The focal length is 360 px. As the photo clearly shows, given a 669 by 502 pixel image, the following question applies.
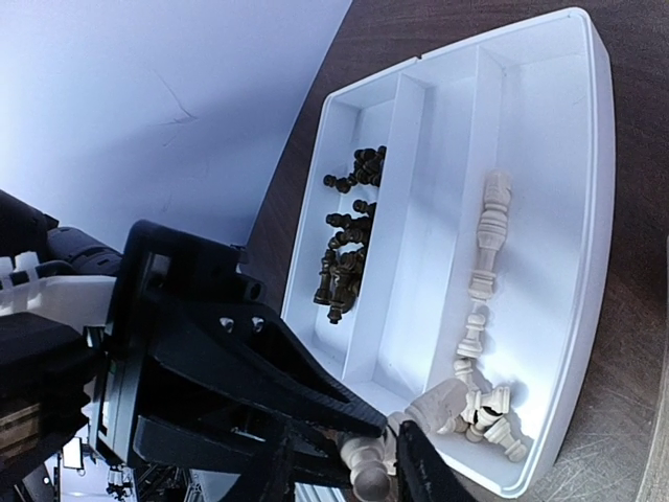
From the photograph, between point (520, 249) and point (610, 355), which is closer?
point (610, 355)

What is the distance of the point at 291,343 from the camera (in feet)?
0.450

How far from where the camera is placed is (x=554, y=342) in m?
0.169

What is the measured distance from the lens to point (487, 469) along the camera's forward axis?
0.155m

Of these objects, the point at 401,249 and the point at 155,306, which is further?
the point at 401,249

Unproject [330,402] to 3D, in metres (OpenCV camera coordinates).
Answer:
(-0.003, 0.049, 0.106)

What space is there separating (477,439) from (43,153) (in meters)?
0.653

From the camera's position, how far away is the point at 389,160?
0.907ft

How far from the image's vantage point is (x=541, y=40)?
17.5 centimetres

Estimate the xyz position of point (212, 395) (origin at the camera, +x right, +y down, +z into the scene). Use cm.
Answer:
(-5.1, 6.0, 12.9)

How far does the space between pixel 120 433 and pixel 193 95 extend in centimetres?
49.6

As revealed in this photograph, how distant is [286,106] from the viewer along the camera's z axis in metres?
0.532

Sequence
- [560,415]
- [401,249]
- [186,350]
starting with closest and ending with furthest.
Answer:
[186,350], [560,415], [401,249]

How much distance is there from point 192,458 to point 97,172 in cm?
54.0

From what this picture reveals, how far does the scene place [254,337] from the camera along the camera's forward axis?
13.6cm

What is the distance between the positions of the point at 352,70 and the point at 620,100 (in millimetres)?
322

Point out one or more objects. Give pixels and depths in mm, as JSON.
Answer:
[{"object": "tray", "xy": [544, 136], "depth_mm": 193}]

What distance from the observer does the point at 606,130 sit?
5.69 inches
